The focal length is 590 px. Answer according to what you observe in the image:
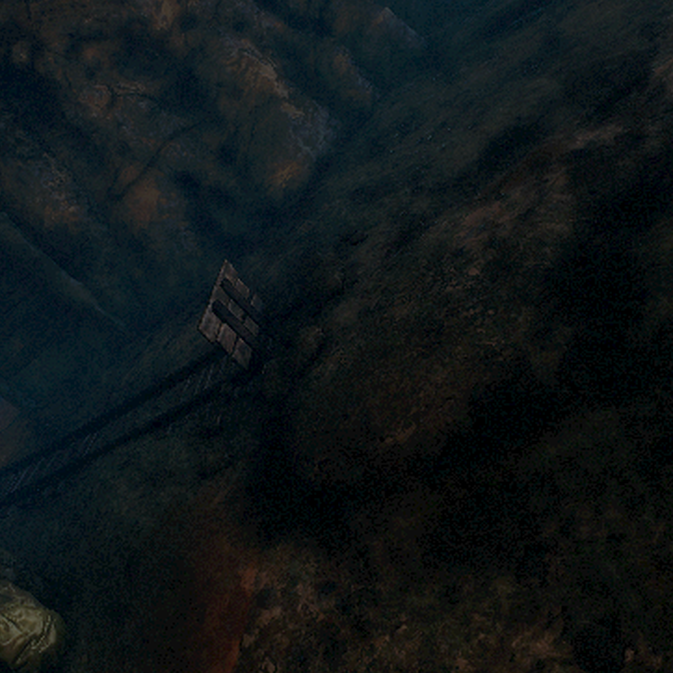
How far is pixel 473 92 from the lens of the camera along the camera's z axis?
7.21 metres

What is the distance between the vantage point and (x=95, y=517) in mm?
5409

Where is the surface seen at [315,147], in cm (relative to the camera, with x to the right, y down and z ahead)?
(-35, -268, 868)

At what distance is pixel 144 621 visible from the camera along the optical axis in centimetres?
386

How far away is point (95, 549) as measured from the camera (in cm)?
499

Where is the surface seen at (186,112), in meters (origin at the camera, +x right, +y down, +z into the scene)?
(-2.33, -3.41, 9.08)

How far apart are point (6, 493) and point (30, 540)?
204 centimetres

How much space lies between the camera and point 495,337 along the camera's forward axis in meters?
3.78

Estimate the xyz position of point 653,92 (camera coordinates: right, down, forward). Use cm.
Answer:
(224, -174, 465)

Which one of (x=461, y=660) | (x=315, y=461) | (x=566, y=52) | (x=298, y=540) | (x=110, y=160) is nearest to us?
(x=461, y=660)

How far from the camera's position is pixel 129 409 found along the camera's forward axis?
6976mm

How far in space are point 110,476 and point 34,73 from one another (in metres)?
5.93

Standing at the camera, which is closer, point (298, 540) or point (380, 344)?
point (298, 540)

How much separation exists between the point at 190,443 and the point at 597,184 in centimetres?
389

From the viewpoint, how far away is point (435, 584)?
9.47ft

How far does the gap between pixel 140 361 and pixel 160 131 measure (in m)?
3.56

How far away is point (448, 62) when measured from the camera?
856 centimetres

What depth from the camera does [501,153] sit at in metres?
5.55

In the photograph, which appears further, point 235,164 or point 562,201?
point 235,164

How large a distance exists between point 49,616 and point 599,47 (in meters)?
6.72

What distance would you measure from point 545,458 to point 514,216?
6.62 feet

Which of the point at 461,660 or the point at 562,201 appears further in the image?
the point at 562,201

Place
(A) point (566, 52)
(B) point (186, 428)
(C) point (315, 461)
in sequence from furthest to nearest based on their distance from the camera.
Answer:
(A) point (566, 52) → (B) point (186, 428) → (C) point (315, 461)
